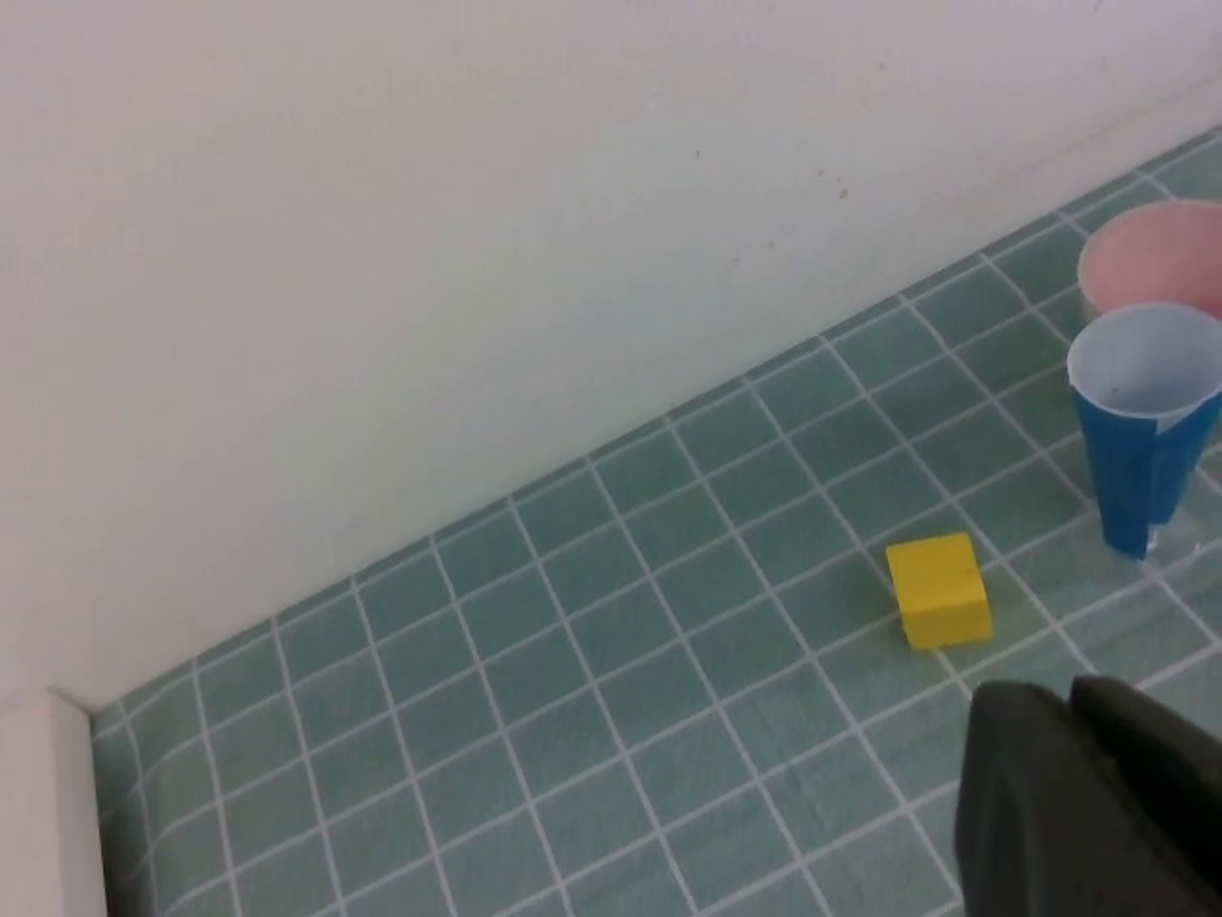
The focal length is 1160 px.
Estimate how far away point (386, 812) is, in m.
0.561
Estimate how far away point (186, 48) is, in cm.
42.1
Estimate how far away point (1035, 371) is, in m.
0.602
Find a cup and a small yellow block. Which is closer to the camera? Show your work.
Cup: pixel (1148, 358), depth ~ 44.8 cm
Small yellow block: pixel (936, 574), depth ~ 50.6 cm
Depths: 44.8 < 50.6
Answer: cup
